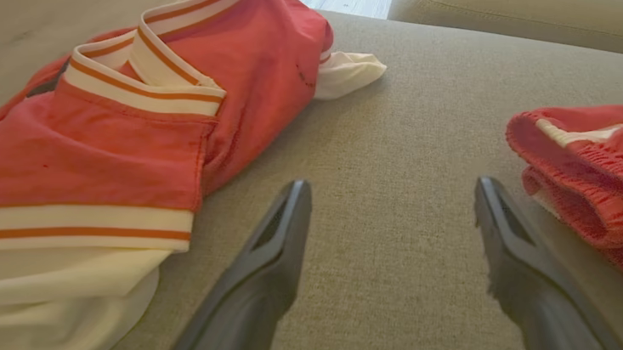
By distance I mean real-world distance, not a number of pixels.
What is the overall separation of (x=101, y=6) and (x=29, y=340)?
1394 mm

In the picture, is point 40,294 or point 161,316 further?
point 161,316

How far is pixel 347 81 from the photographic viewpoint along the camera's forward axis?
290 millimetres

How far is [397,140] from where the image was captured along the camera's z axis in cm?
26.2

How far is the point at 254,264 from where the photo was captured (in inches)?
3.67

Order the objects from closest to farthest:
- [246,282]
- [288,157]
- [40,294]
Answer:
1. [246,282]
2. [40,294]
3. [288,157]

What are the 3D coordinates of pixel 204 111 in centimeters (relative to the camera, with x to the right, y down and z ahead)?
(-5.3, -3.3, 22.4)

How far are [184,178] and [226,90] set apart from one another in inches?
2.38

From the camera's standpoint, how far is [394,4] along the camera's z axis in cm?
68.3

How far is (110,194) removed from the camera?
0.636 ft

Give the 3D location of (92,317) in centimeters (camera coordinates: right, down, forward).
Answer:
(-8.4, 5.6, 18.1)

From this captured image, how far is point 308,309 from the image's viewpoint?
0.620 feet

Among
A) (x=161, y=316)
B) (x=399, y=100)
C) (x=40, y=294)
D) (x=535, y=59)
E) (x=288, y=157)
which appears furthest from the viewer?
(x=535, y=59)

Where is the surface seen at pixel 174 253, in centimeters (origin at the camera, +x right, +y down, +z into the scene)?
(-5.7, 3.3, 19.3)

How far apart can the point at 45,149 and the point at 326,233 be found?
128 mm

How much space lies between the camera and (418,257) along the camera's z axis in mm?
202

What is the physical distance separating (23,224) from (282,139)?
0.435 ft

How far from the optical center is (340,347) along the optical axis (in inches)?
6.98

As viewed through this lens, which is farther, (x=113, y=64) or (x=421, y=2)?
(x=421, y=2)

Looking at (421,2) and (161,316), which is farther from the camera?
(421,2)

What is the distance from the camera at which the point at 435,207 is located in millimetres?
222

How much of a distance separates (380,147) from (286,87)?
0.220ft

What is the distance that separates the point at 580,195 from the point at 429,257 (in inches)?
3.12
